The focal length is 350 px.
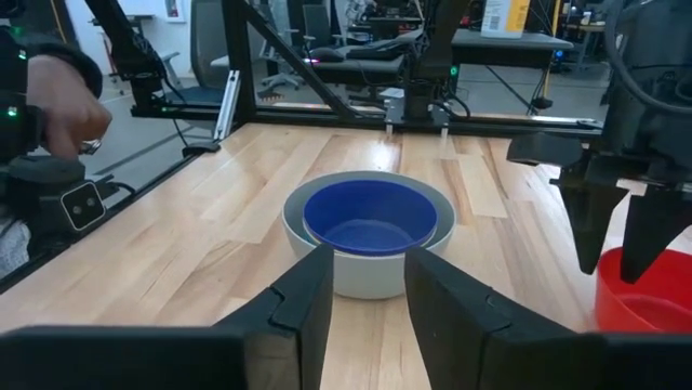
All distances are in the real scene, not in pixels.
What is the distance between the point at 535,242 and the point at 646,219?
0.122 m

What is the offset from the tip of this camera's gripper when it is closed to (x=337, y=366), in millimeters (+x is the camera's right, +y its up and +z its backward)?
(-14, -101, -136)

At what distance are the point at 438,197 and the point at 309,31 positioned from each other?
3.937 metres

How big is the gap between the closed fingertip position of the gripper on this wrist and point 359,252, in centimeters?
16.5

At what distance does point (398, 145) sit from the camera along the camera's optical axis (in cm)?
62.6

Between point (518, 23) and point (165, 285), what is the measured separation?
3.384 ft

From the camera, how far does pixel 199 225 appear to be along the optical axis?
0.398m

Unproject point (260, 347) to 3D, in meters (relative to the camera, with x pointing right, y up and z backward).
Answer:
(-0.009, -0.017, -0.040)

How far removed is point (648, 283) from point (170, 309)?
401 mm

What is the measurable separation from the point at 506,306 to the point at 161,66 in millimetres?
850

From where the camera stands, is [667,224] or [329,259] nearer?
[329,259]

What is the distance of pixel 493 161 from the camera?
1.846ft

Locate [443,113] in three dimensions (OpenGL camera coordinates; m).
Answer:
(0.206, 0.169, -0.709)

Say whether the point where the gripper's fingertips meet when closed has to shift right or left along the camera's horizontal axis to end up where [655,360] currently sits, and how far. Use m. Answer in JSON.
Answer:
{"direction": "right", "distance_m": 0.020}

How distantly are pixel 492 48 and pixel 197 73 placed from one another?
1994mm

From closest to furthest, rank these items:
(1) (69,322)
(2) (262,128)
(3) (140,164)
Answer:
1. (1) (69,322)
2. (2) (262,128)
3. (3) (140,164)

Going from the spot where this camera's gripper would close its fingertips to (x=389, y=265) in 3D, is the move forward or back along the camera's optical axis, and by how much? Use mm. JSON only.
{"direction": "forward", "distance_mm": 160}

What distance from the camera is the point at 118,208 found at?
0.424m

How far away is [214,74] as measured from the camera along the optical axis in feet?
7.409

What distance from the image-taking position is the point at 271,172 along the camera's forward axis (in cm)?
52.5

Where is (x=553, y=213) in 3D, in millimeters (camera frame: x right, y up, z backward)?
(257, -21, -425)

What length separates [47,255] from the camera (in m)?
0.348

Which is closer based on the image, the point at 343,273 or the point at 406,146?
the point at 343,273

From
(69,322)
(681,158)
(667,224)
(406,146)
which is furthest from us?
(406,146)

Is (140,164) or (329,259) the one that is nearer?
(329,259)

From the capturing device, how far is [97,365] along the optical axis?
3.4cm

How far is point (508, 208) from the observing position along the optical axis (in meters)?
0.436
